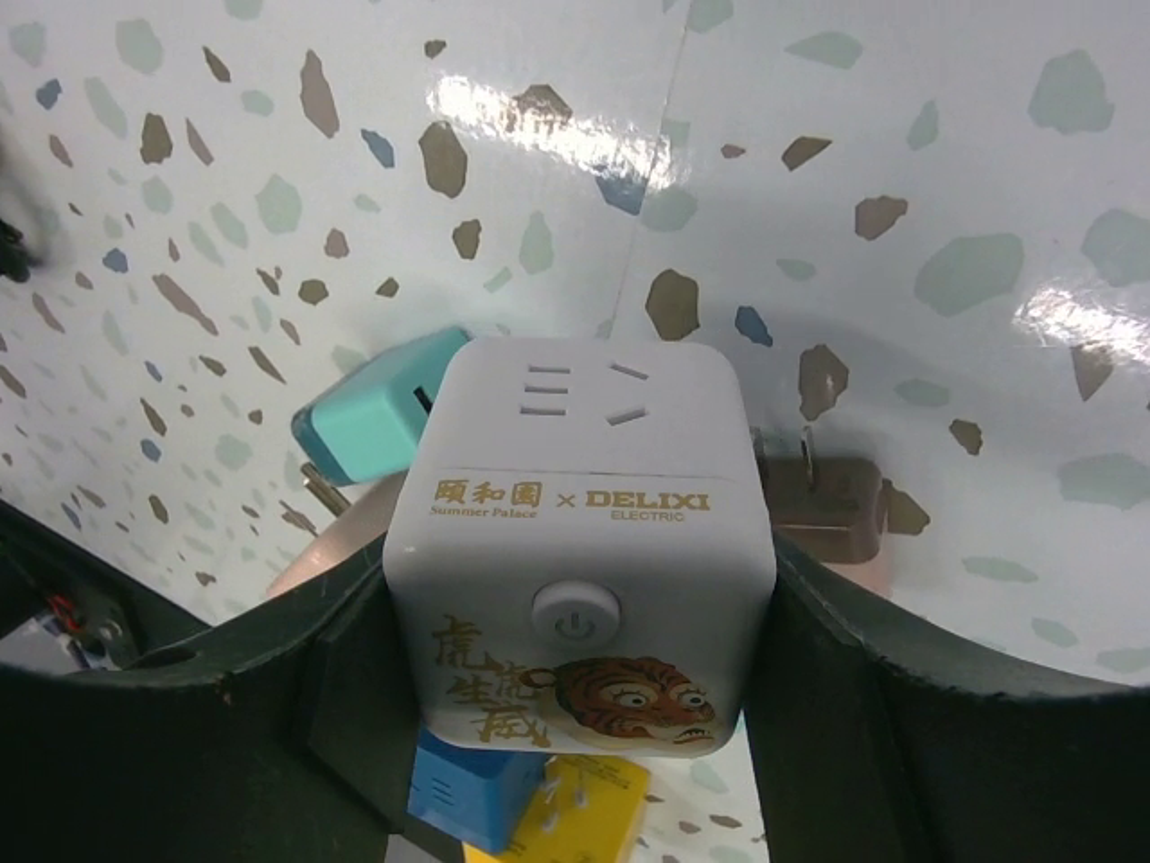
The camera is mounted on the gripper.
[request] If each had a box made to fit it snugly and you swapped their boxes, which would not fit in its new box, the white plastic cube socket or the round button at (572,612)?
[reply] the white plastic cube socket
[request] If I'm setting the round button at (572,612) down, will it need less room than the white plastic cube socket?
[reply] yes
